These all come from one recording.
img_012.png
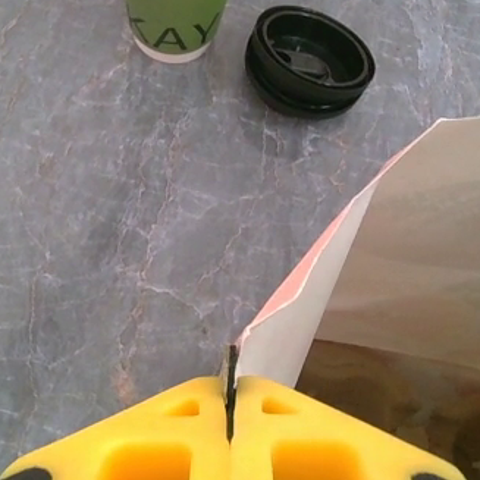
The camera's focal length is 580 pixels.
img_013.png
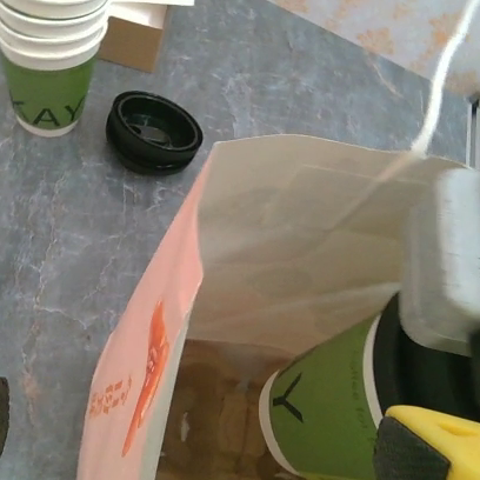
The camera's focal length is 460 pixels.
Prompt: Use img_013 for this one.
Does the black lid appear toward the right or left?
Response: left

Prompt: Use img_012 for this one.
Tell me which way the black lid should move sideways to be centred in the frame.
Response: left

